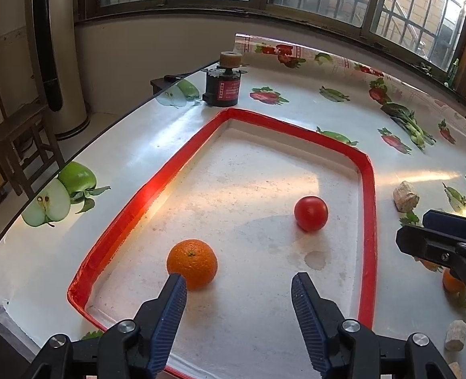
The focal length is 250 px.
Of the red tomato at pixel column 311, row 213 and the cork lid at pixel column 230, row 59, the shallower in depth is the red tomato.
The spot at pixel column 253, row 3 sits 117 centimeters from the camera.
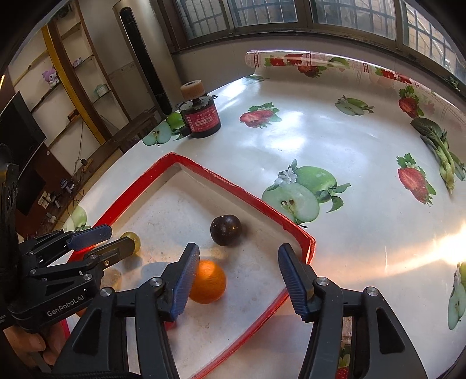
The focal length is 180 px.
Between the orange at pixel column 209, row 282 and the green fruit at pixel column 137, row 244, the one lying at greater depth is the green fruit.
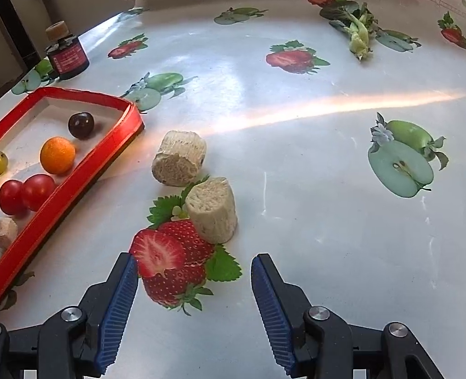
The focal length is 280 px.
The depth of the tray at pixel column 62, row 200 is 18 centimeters.
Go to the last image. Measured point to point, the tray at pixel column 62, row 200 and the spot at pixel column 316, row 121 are 22 centimeters apart.
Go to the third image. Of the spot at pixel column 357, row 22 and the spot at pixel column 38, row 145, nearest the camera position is the spot at pixel column 38, row 145.
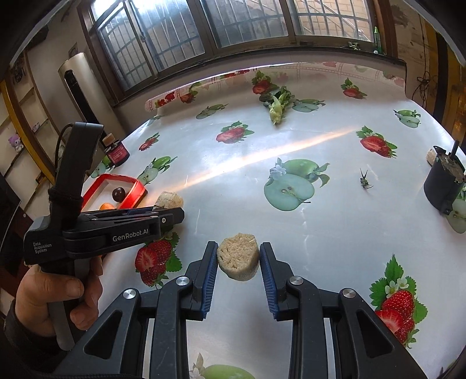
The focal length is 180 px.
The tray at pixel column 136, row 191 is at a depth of 26 centimeters.
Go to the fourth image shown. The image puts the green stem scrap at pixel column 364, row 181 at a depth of 18 centimeters.
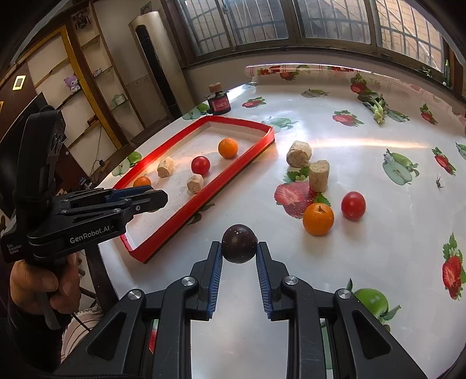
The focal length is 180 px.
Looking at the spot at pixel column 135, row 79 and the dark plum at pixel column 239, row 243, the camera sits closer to the dark plum at pixel column 239, row 243.
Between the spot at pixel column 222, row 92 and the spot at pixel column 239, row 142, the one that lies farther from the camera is the spot at pixel column 222, row 92.
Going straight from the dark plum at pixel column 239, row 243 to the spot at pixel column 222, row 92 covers 46 centimeters.
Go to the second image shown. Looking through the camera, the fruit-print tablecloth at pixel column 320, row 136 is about 22 centimeters away.
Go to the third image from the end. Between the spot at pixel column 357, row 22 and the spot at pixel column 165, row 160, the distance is 32 centimeters.
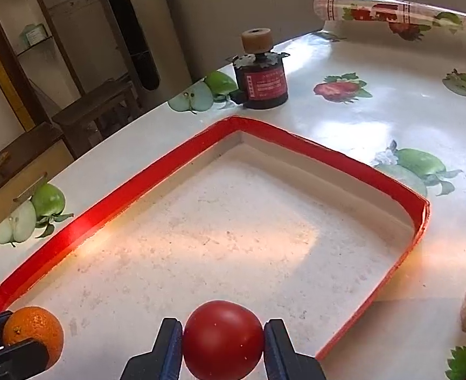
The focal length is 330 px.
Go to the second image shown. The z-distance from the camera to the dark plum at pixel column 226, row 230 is 15 centimeters.
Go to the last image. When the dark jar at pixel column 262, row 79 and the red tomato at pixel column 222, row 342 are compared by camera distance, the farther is the dark jar.
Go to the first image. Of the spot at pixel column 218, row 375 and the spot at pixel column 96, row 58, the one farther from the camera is the spot at pixel column 96, row 58.
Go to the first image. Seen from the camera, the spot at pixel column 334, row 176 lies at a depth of 29 centimeters.
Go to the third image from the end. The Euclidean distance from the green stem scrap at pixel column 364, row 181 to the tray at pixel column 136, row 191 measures 33 centimeters.
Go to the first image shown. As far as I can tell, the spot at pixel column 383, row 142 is 40 centimeters from the camera.
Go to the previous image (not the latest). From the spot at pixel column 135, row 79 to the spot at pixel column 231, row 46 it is 118 centimeters.
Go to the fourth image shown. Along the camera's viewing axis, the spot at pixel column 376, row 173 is 18 centimeters out.
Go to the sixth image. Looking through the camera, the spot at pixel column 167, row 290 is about 22 centimeters away.
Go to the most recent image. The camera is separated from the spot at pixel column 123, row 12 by 161 centimeters.
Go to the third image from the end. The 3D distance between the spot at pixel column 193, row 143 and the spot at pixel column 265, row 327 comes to 34 centimeters.
